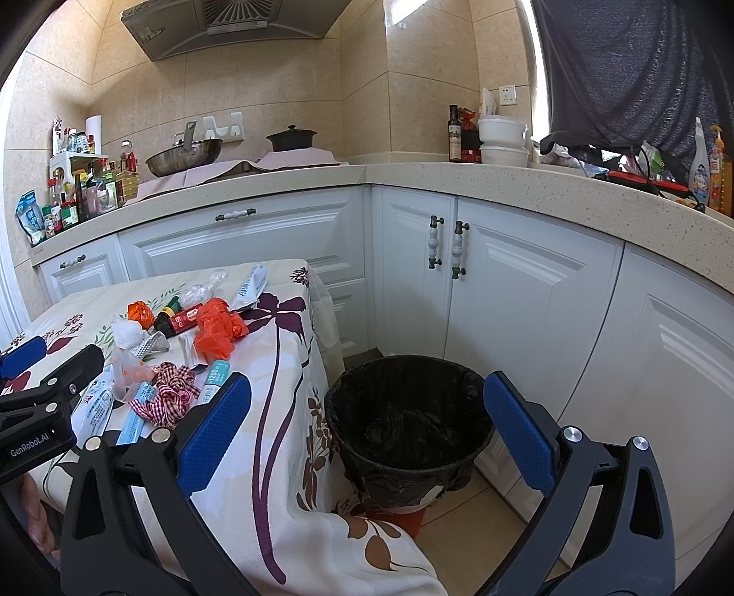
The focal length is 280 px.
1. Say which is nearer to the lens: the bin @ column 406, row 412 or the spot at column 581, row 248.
the spot at column 581, row 248
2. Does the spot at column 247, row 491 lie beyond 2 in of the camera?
yes
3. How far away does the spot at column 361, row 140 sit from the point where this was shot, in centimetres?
107.1 cm
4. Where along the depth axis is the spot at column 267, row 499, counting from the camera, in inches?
5.2 in
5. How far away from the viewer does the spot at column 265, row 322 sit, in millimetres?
320 mm
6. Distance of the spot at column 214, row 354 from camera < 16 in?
yes
